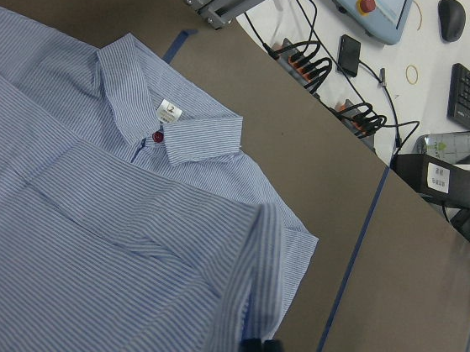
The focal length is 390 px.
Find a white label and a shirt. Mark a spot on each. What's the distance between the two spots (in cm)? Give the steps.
White label: at (437, 175), depth ~ 80.5 cm
Shirt: at (106, 91), depth ~ 39.6 cm
Difference in the image plane ~ 55.8 cm
Depth difference = 80.5 - 39.6 = 40.9 cm
Straight-line distance = sqrt(difference in the image plane**2 + depth difference**2) = sqrt(55.8**2 + 40.9**2) = 69.2 cm
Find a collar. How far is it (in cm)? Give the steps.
Position in the image: (138, 79)
Edges: (100, 67), (218, 155)
Size in pixels = sqrt((218 - 100)**2 + (155 - 67)**2) = 147 px
Real size ~ 16.1 cm
Depth = focal length * real size / size in pixels = 390 * 16.1 / 147 = 42.7 cm
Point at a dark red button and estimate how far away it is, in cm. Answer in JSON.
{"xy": [156, 137], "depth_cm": 43.2}
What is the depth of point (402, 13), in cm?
81.2
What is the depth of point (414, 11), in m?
0.898
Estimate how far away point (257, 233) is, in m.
0.184
